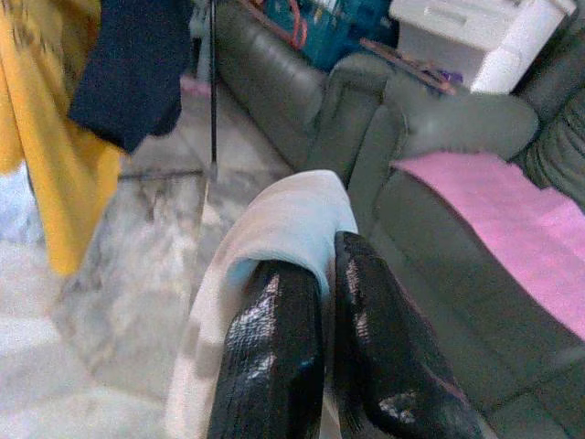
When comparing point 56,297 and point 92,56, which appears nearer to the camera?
point 92,56

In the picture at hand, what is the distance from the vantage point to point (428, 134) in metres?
0.907

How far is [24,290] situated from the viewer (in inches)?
31.46

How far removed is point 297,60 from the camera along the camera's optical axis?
124.3 centimetres

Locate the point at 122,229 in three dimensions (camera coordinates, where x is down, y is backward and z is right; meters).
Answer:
(0.026, -0.975, -0.459)

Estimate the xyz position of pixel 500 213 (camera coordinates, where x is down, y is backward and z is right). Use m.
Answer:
(-0.013, -0.817, 0.457)

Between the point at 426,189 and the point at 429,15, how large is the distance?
1.666ft

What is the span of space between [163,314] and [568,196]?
1.104 metres

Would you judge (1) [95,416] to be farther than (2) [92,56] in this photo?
Yes

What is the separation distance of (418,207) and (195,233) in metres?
0.597

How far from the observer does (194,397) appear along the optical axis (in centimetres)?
8.2

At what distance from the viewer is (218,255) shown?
0.293 ft

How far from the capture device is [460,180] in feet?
2.796

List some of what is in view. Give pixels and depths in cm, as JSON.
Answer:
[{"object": "white box", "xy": [466, 31], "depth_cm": 93.5}]

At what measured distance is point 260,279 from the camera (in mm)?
71

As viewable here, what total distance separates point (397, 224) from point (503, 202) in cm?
24.5

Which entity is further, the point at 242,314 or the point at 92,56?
the point at 92,56

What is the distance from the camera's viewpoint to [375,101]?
1017 mm
